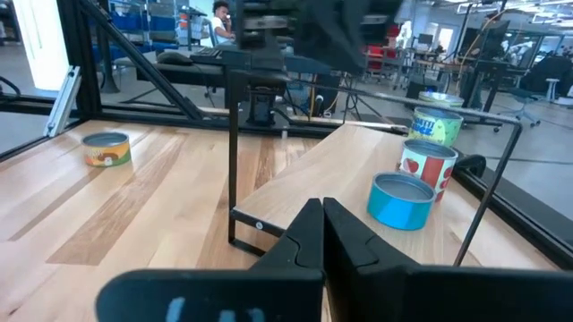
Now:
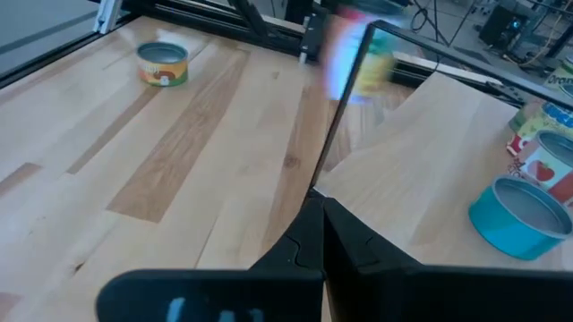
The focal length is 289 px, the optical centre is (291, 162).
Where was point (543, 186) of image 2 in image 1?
[416, 176]
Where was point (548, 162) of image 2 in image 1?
[412, 157]
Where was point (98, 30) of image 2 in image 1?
[48, 134]
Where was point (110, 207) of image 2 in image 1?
[50, 261]
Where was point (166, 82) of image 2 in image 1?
[110, 162]
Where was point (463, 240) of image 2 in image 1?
hidden
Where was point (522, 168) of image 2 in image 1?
[400, 167]
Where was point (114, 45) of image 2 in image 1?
[62, 143]
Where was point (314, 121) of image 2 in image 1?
[245, 173]
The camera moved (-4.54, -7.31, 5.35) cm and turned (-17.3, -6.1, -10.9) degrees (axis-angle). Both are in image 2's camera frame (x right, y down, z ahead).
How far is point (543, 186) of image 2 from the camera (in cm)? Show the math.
Same point in image 1: (416, 176)
Lens distortion: small
Without the rotation = (416, 176) rotated by (17.3, 6.1, 10.9) degrees = (461, 115)
Parallax in x = 461 - 543 = -82 px
Pixels from centre = 461 - 291 = 170 px
Depth = (focal length * move right - pixels from centre * move ahead) / parallax = (289 * (-4.54) - 170 * 5.35) / (-82) = (-1312.06 - 909.5) / (-82) = -2221.56 / (-82) = 27.1 cm
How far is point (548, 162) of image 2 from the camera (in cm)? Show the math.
Same point in image 1: (412, 157)
Lens distortion: small
Without the rotation = (412, 157) rotated by (17.3, 6.1, 10.9) degrees = (463, 93)
Parallax in x = 463 - 548 = -85 px
Pixels from centre = 463 - 291 = 172 px
Depth = (focal length * move right - pixels from centre * move ahead) / parallax = (289 * (-4.54) - 172 * 5.35) / (-85) = (-1312.06 - 920.2) / (-85) = -2232.26 / (-85) = 26.3 cm
